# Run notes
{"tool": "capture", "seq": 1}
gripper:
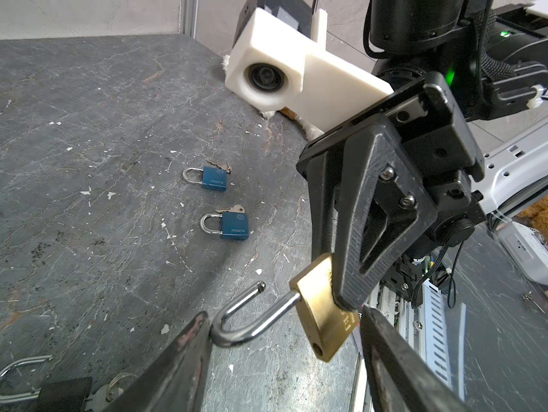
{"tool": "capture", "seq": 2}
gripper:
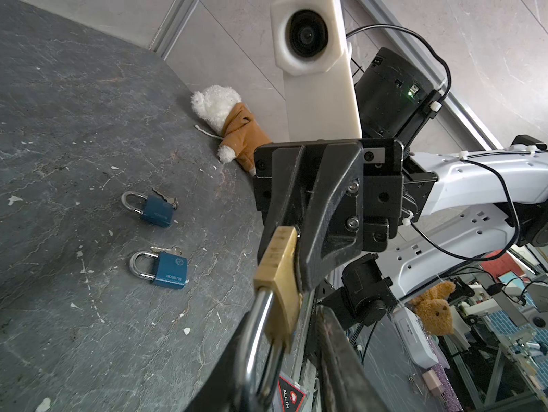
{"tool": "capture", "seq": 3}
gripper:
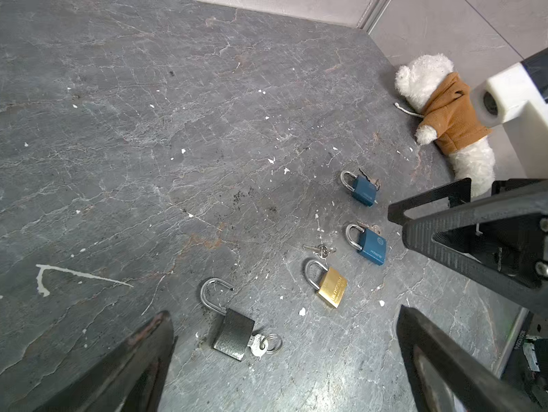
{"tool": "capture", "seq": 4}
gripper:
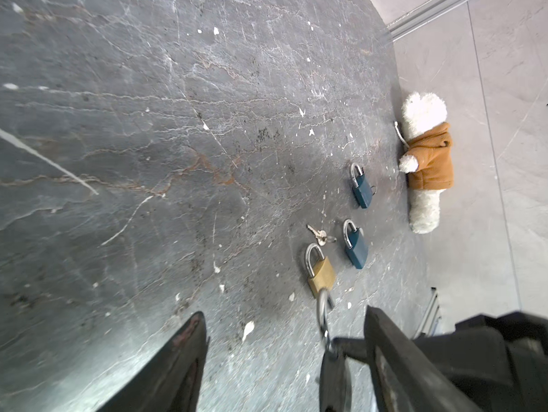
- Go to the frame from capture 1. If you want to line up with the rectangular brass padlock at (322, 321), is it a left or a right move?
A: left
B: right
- B
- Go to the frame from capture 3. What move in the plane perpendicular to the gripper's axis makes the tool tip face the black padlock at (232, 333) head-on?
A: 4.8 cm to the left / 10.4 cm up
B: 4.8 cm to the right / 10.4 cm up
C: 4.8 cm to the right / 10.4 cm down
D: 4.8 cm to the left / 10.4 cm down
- D
